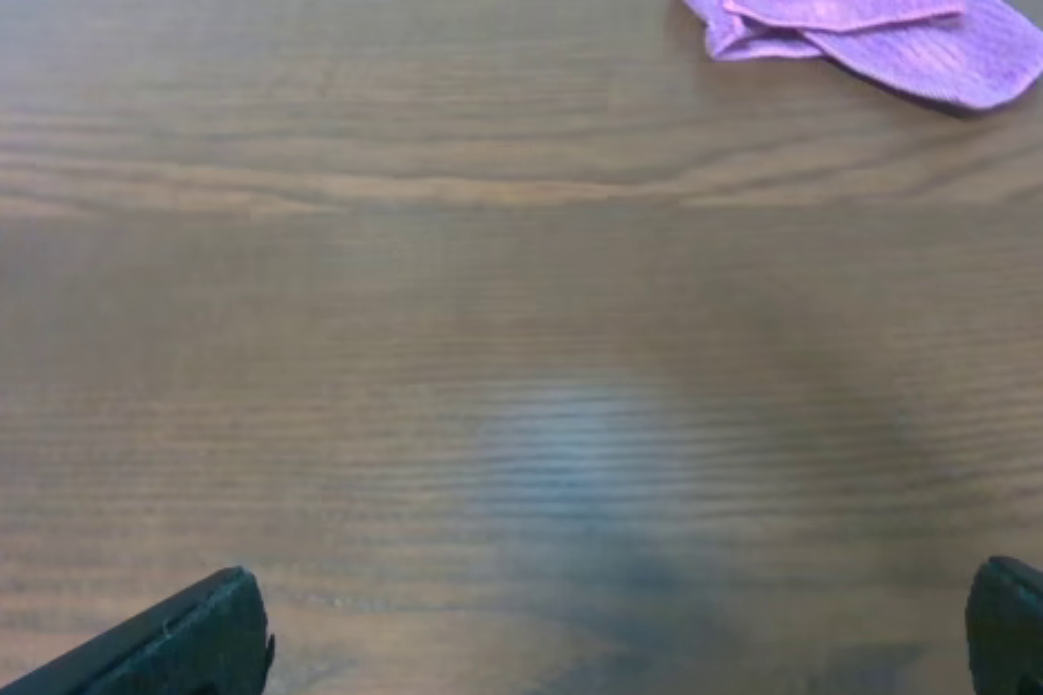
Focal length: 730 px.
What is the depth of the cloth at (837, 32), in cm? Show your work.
True size ~ 16.8 cm
Opposite edges: (706, 32), (1041, 32)
Size in pixels = 1041 - 706 = 335 px
Distance = focal length * true size / size in pixels = 730 * 16.8 / 335 = 36.6 cm
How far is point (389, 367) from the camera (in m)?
0.252
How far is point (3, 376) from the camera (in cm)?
24.9
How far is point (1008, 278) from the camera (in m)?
0.281
